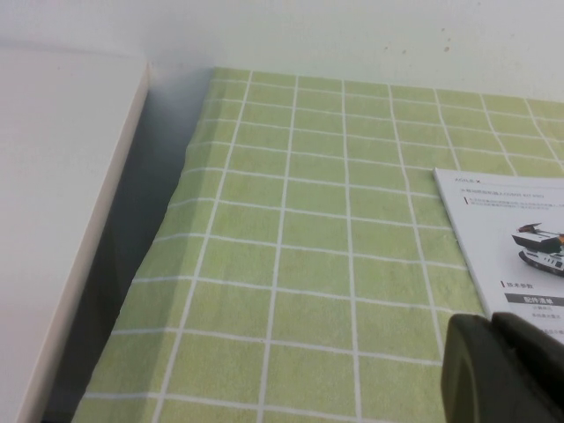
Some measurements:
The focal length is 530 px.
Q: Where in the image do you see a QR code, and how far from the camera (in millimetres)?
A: not in view
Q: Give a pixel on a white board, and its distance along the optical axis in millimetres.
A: [61, 195], 388 mm
